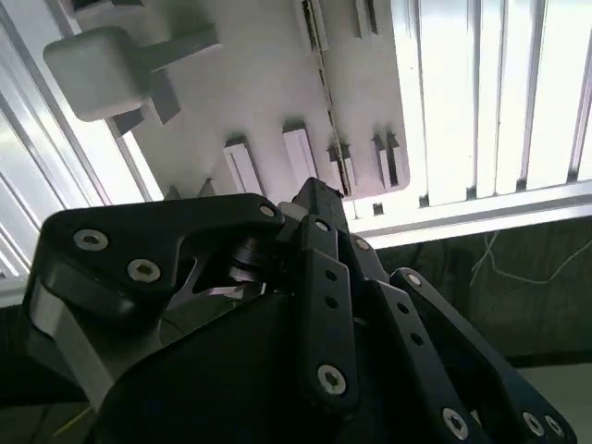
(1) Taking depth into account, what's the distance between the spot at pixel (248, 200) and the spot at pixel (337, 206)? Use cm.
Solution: I get 4.8 centimetres.
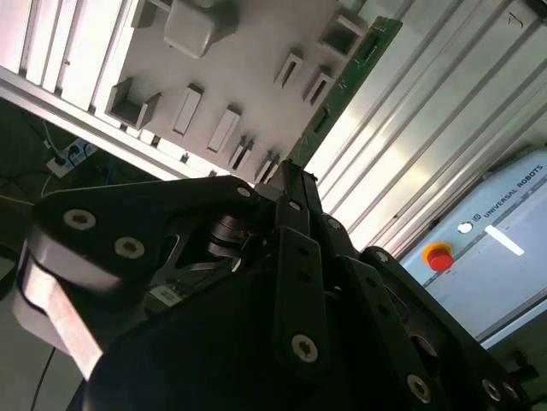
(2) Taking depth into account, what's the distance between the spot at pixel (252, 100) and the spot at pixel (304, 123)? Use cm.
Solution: I get 6.4 centimetres.
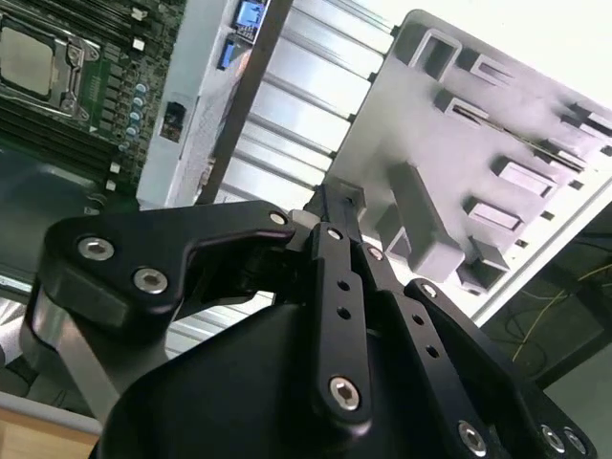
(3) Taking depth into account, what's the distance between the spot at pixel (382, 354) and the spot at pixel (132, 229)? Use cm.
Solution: I get 6.4 centimetres.
